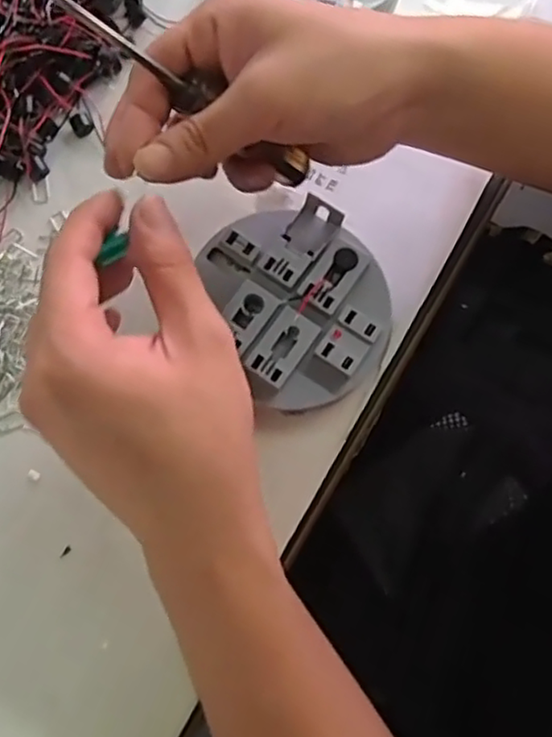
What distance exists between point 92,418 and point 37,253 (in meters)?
0.16

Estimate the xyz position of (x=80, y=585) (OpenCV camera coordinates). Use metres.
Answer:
(-0.093, 0.100, 0.313)

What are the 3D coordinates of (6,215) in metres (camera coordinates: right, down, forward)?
(-0.152, -0.086, 0.339)

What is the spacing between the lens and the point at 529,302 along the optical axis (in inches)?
22.13

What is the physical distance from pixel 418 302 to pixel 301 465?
0.345ft

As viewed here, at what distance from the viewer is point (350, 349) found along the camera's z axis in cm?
31.8

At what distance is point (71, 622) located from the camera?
0.31m

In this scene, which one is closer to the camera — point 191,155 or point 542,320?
point 191,155

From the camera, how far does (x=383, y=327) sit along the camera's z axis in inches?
12.77

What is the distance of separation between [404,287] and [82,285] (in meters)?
0.18

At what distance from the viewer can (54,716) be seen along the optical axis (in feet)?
0.99

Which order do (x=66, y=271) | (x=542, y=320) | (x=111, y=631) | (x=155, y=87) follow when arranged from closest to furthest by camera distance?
(x=66, y=271)
(x=155, y=87)
(x=111, y=631)
(x=542, y=320)

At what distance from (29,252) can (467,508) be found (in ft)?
0.99

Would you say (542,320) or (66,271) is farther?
(542,320)

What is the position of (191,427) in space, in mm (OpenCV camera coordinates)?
(-30, 19, 225)

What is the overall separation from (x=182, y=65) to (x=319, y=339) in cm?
14.4

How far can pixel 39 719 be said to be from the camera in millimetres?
301

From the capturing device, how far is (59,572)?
314mm

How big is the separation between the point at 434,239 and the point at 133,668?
0.25 metres

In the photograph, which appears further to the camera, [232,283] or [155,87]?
[232,283]

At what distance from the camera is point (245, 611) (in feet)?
0.79

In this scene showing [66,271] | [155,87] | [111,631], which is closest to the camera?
[66,271]

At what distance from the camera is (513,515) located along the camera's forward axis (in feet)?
1.37
